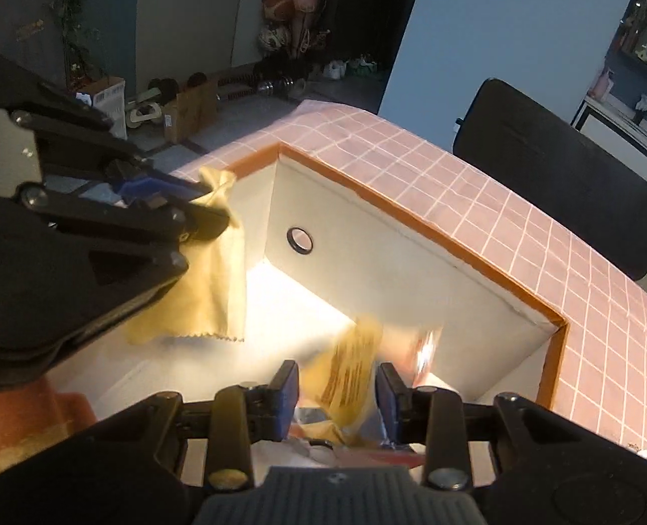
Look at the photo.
Give the pixel coordinates of any box. Don't guess: give N/A if it isn't shown.
(395, 209)
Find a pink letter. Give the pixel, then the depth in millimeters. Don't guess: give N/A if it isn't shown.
N/A
Along the viewing direction, how far away is pixel (501, 36)?
Around 1330 millimetres.
